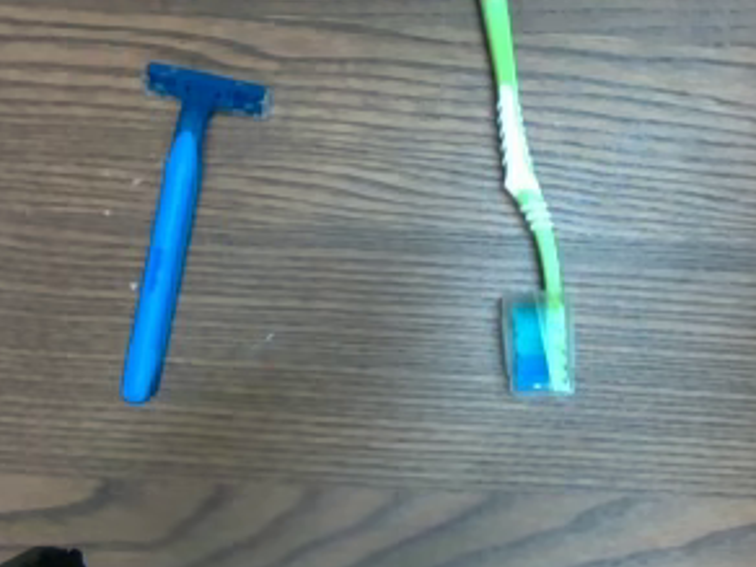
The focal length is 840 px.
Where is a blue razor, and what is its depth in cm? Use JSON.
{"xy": [208, 94], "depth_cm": 27.9}
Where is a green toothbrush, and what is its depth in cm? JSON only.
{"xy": [529, 311], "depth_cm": 28.7}
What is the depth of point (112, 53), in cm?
28.8
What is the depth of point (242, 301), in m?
0.288
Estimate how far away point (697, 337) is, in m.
0.300
